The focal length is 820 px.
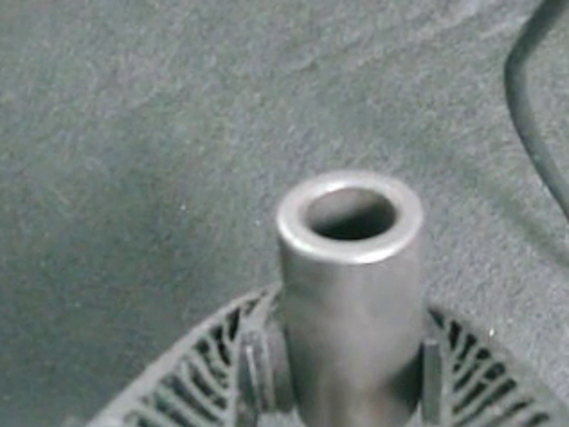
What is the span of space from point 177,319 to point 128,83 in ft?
0.209

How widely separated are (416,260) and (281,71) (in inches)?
4.71

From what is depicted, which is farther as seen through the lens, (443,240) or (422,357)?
(443,240)

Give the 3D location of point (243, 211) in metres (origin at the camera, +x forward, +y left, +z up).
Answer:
(0.210, 0.010, 0.000)

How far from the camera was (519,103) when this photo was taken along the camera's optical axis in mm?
204

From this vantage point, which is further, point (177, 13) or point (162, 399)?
point (177, 13)

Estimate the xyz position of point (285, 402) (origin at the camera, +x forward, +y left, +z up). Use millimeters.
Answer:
(121, 0, -28)

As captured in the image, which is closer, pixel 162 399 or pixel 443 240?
pixel 162 399

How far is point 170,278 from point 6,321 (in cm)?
4.2

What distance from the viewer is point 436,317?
0.395ft

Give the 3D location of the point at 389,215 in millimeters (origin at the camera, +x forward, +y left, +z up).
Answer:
(111, -14, 0)

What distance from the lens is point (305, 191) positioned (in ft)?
0.367

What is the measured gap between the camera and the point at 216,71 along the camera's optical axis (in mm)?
218

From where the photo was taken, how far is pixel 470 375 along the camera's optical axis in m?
0.106

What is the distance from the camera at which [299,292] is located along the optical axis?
107 mm

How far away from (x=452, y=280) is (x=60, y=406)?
0.333 feet

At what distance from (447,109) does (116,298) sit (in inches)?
3.81

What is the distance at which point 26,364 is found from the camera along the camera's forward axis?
0.213 meters

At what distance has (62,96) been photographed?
0.223 meters

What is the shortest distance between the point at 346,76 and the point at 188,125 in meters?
0.043

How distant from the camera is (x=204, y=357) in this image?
111 millimetres
